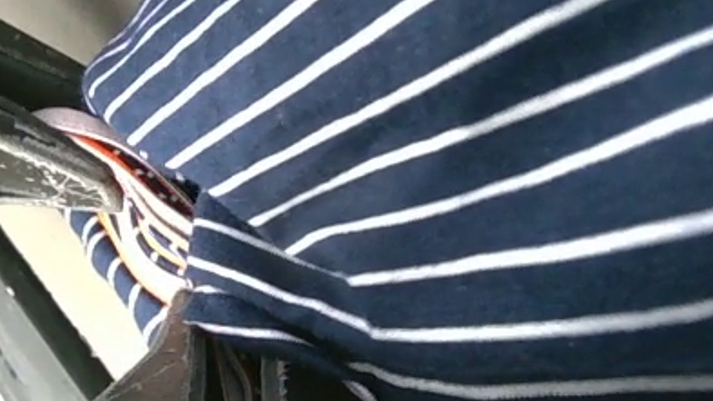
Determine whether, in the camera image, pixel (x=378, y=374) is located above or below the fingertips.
Below.

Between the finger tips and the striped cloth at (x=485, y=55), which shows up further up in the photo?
The striped cloth at (x=485, y=55).

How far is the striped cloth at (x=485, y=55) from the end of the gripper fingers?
About 8.5 centimetres.

